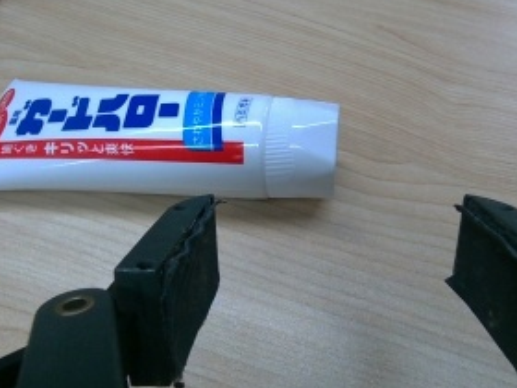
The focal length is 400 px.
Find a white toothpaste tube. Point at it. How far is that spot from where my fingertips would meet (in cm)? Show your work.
Where the fingertips would meet: at (333, 219), depth ≈ 11.2 cm
White toothpaste tube: at (78, 137), depth ≈ 14.7 cm
Forward = object depth − fingertip depth = 14.7 − 11.2 = 3.5 cm
Right of the fingertips ≈ -9.1 cm
Down from the fingertips ≈ -2.8 cm
Total distance = √(forward² + right² + down²) = √(3.5² + (-9.1)² + (-2.8)²) = 10.1 cm
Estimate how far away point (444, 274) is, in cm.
15.3
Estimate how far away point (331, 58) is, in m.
0.217
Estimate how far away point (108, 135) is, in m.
0.146
